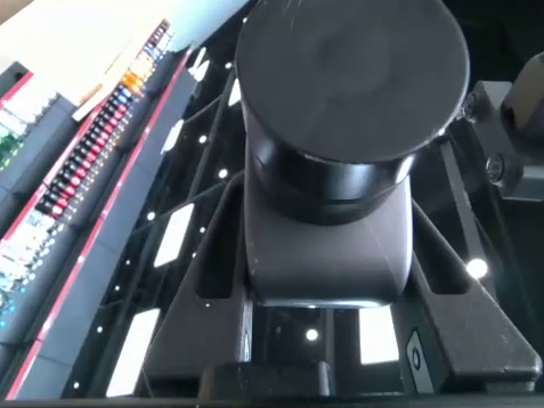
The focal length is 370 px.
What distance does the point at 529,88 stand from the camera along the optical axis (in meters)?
0.20

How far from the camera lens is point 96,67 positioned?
881mm

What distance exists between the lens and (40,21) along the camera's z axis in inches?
26.50

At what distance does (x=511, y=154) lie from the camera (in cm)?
20.2

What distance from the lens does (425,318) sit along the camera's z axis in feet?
0.24

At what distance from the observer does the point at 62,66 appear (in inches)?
34.57

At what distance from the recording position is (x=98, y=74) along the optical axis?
0.89 m

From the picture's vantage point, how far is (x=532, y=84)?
200 mm

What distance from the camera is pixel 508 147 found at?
206mm
